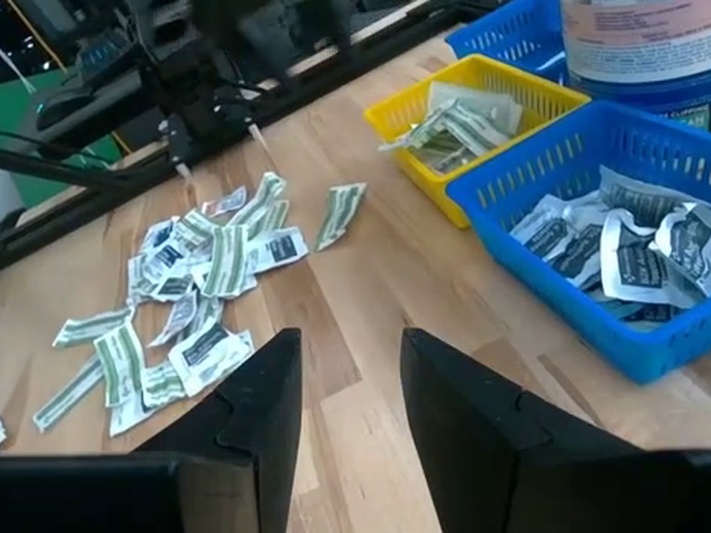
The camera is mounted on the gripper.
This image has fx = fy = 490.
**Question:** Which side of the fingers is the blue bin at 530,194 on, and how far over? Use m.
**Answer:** Right: 0.130 metres

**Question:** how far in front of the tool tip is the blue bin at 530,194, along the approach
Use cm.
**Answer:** About 21.4 centimetres

